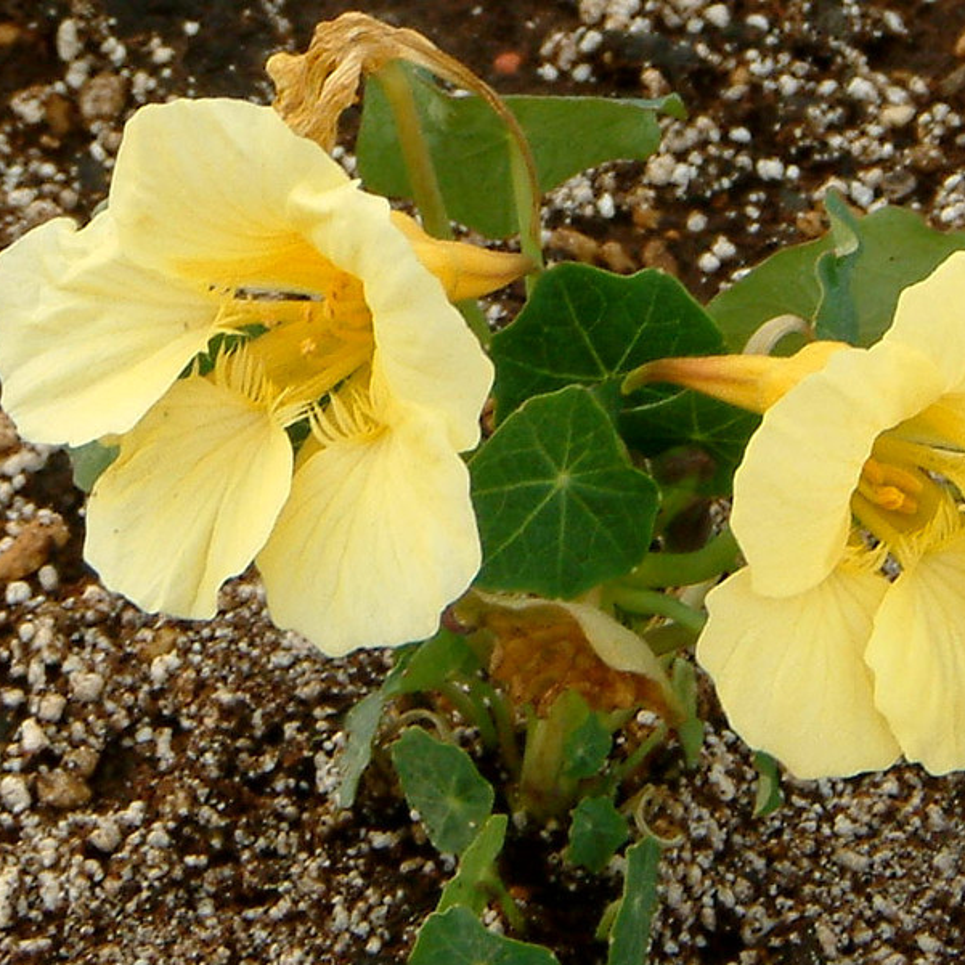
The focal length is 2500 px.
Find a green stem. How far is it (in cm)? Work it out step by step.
Location: (415, 151)
Edges: (389, 63), (442, 238)
Size in the image = √((442 - 389)² + (238 - 63)²) = 183 px
True size ≈ 1.9 cm
Depth = focal length · true size / size in the image = 2500 · 1.9 / 183 = 26.0 cm
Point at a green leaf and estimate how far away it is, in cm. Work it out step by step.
Location: (488, 145)
Edges: (357, 158), (681, 116)
Size in the image = √((681 - 357)² + (158 - 116)²) = 327 px
True size ≈ 3.8 cm
Depth = focal length · true size / size in the image = 2500 · 3.8 / 327 = 29.1 cm
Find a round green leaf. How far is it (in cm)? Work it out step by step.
Location: (559, 500)
Edges: (557, 598), (562, 389)
Size in the image = √((562 - 557)² + (598 - 389)²) = 209 px
True size ≈ 2.1 cm
Depth = focal length · true size / size in the image = 2500 · 2.1 / 209 = 25.1 cm
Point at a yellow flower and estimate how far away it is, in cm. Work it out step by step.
Location: (288, 370)
Edges: (114, 167), (432, 630)
Size in the image = √((432 - 114)² + (630 - 167)²) = 562 px
True size ≈ 5.4 cm
Depth = focal length · true size / size in the image = 2500 · 5.4 / 562 = 24.0 cm
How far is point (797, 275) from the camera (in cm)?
28.4
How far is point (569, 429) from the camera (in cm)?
24.8
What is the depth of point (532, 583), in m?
0.26
